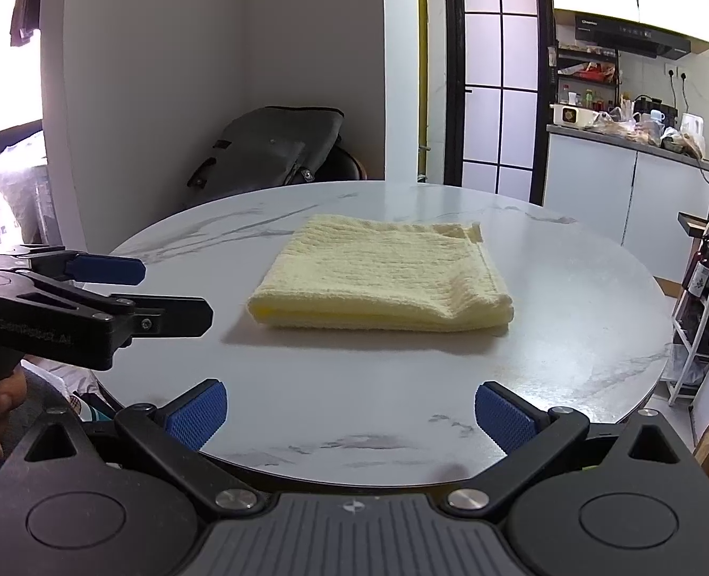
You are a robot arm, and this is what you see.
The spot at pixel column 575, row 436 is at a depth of 0.071 meters.
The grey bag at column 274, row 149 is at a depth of 0.905 meters.
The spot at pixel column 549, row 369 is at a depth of 0.199 meters.
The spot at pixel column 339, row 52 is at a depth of 0.926 meters.
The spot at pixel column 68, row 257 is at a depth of 0.203 meters.
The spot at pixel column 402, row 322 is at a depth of 0.231 meters.
